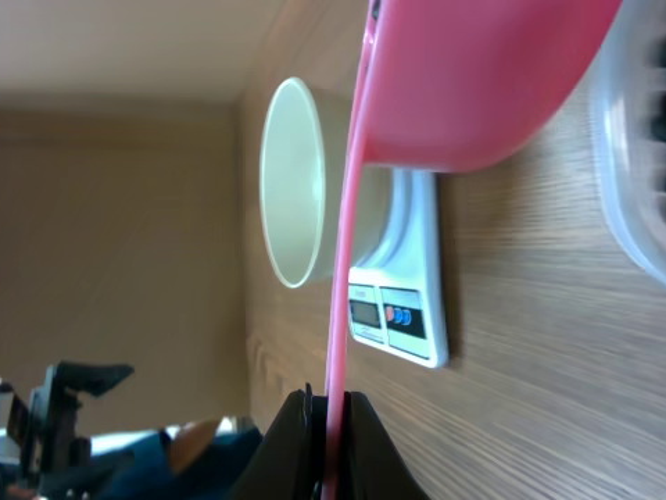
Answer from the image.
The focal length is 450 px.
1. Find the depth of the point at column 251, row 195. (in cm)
96.8 cm
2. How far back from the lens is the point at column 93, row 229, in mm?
1001 mm
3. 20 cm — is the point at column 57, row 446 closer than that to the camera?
no
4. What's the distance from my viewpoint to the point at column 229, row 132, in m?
1.107 m
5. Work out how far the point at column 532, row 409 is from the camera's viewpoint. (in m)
0.272 m
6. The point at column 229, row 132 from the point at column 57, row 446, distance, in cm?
81.9 cm
